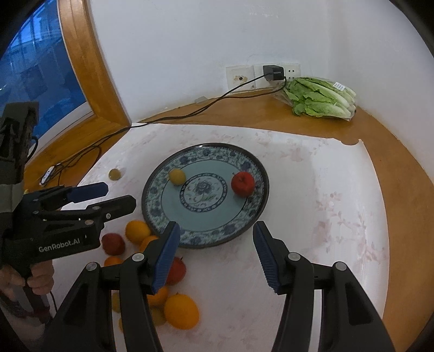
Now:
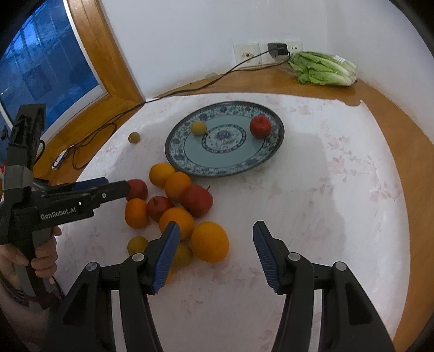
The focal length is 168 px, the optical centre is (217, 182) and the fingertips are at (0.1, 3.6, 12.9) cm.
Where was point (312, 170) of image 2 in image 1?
[294, 237]
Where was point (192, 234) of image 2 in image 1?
[165, 302]
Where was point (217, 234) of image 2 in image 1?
[188, 304]
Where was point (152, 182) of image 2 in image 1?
[128, 238]
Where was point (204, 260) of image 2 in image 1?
[176, 326]
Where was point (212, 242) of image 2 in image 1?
[184, 310]
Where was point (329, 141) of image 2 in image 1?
[319, 198]
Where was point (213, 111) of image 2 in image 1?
[195, 154]
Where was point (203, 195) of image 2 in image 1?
[177, 264]
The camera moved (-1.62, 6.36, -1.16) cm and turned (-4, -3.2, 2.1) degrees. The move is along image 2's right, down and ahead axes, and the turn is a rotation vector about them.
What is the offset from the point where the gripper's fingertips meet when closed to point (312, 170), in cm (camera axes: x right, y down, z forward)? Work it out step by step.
Same point in image 1: (294, 237)
Lens distortion: too large to triangulate
Estimated depth ~ 17.9 cm
Right of the camera ~ 11.5 cm
Down from the camera ~ -1.4 cm
From the fingertips = (right, down, depth) - fingertips = (11.5, -1.4, 17.9) - (0.1, 3.6, 12.9) = (11.4, -5.0, 5.0) cm
Would closing now pinch that exact spot? no
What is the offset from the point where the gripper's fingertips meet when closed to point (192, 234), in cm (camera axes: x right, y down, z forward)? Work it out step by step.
Same point in image 1: (165, 302)
Lens distortion: too large to triangulate
Estimated depth ~ 14.3 cm
Right of the camera ~ -2.2 cm
Down from the camera ~ 4.6 cm
From the fingertips = (right, down, depth) - fingertips = (-2.2, 4.6, 14.3) - (0.1, 3.6, 12.9) = (-2.3, 1.0, 1.4) cm
Would closing now pinch that exact spot? maybe
